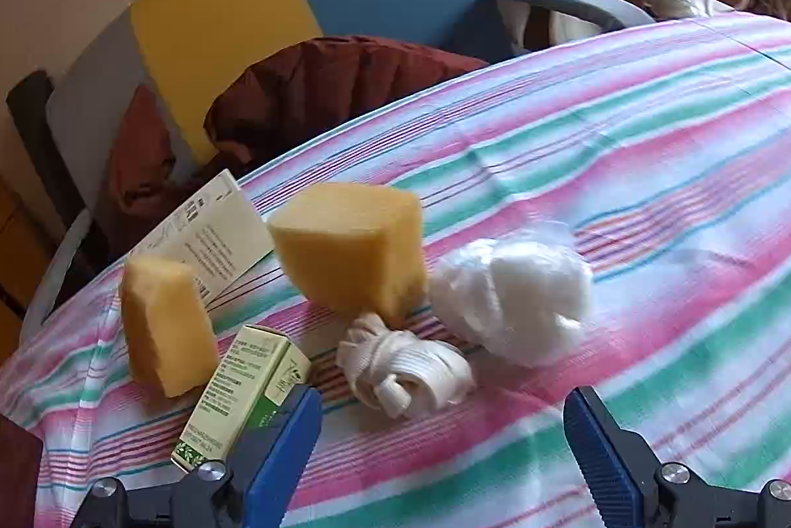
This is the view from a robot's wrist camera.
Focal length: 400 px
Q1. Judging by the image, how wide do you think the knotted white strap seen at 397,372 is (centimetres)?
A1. Roughly 2.9 cm.

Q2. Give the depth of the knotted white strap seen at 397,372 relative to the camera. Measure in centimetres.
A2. That's 12.9 cm.

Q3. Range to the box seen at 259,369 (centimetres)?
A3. 14.4 cm, roughly.

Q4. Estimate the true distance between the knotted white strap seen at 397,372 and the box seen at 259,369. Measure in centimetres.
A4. My estimate is 5.9 cm.

